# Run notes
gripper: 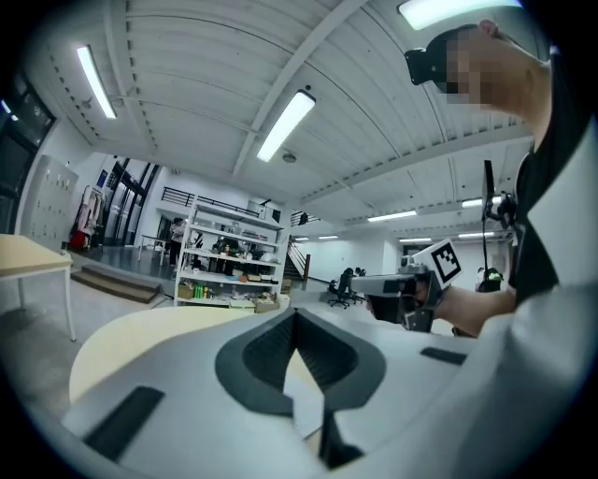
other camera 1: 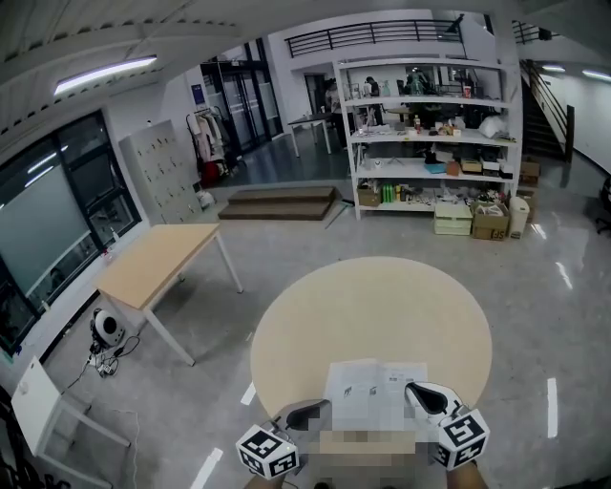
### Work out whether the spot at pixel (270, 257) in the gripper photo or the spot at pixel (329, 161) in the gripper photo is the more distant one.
the spot at pixel (270, 257) in the gripper photo

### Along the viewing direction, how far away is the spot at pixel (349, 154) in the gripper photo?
around 6.6 ft

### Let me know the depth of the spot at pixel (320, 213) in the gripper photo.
around 14.4 ft

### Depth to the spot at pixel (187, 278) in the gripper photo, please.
around 7.4 ft

